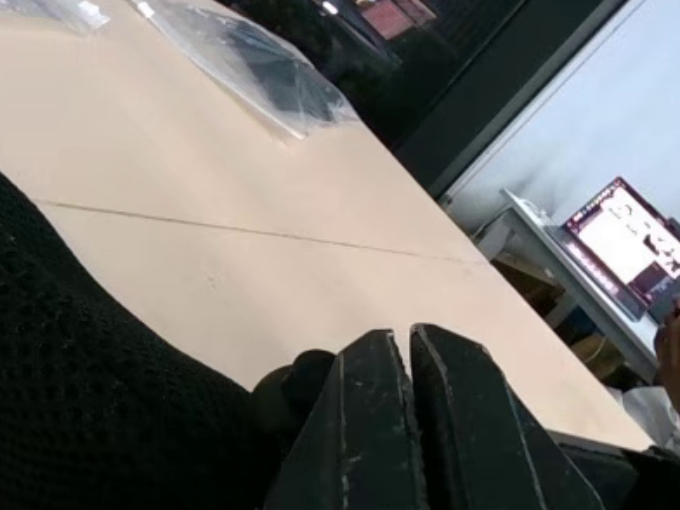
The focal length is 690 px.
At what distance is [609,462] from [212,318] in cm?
17.9

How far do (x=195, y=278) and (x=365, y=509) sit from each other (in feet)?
0.793

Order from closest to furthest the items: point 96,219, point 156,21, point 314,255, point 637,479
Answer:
point 637,479 → point 96,219 → point 314,255 → point 156,21

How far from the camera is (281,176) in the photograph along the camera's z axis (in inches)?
18.49

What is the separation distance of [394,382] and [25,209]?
0.101 m

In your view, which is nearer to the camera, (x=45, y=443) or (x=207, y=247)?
(x=45, y=443)

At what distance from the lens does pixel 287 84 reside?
23.33 inches

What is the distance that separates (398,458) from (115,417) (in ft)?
0.165

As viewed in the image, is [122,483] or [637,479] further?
[637,479]

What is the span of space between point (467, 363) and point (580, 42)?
161.9cm

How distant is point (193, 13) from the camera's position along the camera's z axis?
0.616 metres

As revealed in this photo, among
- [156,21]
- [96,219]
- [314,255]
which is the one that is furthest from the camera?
[156,21]

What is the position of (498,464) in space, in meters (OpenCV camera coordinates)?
(0.015, 0.020, 0.065)

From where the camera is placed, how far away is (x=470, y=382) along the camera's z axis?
7.7 cm

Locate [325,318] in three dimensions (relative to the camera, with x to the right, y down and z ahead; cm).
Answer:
(-0.8, 3.3, 35.2)

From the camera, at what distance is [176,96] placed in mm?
441

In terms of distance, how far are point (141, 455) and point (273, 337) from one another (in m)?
0.206

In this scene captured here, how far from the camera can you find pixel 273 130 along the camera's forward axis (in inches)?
20.79

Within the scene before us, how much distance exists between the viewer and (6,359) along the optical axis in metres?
0.111

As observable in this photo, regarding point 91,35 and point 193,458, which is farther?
point 91,35

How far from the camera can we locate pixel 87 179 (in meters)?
0.290

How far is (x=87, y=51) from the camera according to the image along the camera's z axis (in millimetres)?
393

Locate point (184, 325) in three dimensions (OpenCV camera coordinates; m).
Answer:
(-0.060, 0.027, 0.262)
